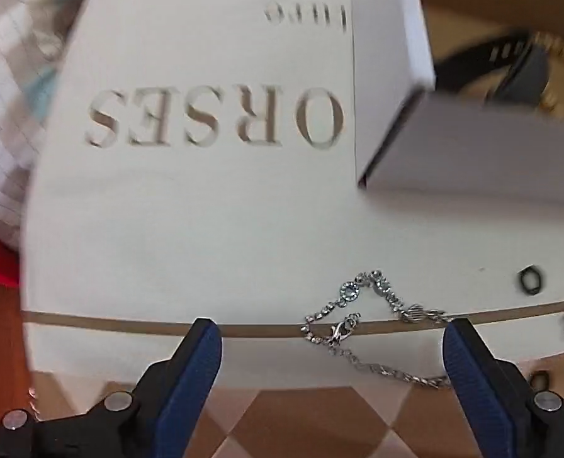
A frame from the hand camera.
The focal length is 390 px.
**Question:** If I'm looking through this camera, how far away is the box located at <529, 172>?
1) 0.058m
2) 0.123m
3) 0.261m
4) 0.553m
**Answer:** 2

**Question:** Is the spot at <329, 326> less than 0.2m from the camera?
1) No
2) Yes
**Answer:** 2

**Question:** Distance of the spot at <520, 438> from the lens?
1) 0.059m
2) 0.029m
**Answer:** 1

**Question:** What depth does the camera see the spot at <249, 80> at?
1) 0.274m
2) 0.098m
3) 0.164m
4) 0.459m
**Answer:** 3

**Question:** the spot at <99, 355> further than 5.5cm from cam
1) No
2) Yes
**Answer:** 2

